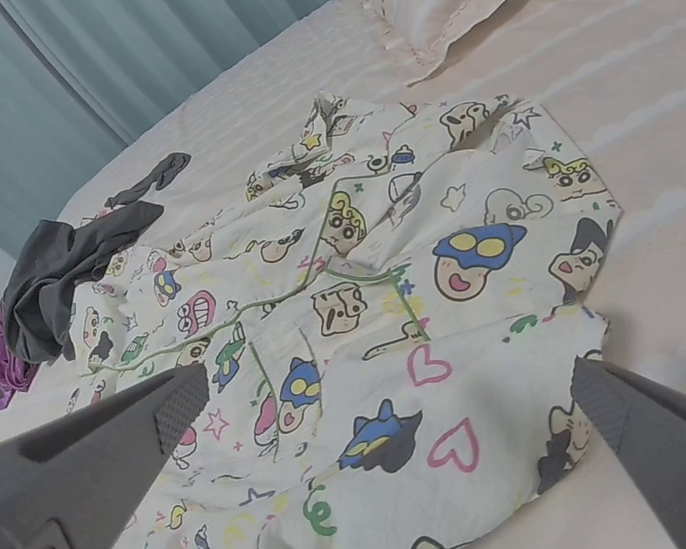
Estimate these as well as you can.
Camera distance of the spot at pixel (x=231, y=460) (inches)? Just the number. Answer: 10.0
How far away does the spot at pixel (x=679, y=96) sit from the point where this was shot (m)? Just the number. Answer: 0.188
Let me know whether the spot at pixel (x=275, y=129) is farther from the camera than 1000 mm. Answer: no
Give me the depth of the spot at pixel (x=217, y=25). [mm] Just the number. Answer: 1303
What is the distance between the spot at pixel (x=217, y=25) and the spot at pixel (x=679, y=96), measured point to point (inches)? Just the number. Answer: 63.5
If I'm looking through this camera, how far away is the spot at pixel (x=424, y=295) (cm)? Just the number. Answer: 20.1
